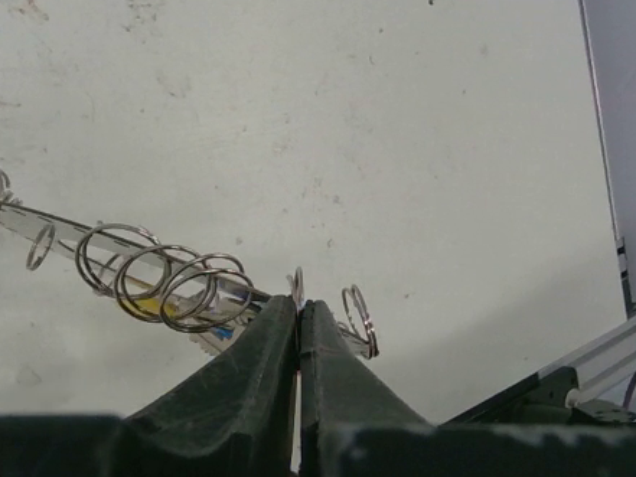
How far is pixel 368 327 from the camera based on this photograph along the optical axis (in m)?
0.484

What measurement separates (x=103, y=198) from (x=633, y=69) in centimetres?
63.9

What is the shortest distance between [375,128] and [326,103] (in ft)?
0.168

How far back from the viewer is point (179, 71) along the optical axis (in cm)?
40.9

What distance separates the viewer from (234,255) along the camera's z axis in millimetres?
426

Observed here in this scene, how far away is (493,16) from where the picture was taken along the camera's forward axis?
60.6 cm

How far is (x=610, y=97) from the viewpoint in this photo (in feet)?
2.485

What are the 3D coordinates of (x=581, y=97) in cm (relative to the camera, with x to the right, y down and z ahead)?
(29.6, -15.8, 69.3)

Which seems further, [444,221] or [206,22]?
[444,221]

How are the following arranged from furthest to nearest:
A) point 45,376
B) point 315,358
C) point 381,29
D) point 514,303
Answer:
1. point 514,303
2. point 381,29
3. point 45,376
4. point 315,358

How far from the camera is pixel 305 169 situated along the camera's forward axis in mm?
465

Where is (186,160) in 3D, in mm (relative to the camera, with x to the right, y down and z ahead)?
(-86, -51, 408)

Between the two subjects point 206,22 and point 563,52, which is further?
point 563,52

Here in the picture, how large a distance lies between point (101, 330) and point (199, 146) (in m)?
0.134

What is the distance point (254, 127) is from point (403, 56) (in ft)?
0.545

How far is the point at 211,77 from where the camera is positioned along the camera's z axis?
16.61 inches

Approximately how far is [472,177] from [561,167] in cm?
14.9

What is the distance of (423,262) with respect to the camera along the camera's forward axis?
20.99 inches

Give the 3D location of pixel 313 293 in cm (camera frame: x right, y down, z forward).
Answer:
(-0.3, 4.1, 46.4)

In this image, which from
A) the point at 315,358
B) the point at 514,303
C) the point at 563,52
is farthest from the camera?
the point at 563,52

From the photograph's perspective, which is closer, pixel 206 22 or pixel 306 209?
pixel 206 22

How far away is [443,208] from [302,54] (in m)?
0.186

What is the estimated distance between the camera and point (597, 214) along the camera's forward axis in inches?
27.63
